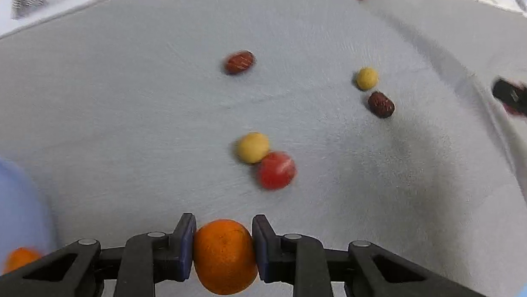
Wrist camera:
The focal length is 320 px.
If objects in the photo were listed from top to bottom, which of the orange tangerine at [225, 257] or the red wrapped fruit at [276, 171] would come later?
The orange tangerine
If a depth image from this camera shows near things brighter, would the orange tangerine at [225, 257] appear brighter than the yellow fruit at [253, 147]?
Yes
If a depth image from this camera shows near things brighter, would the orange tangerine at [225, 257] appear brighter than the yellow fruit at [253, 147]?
Yes
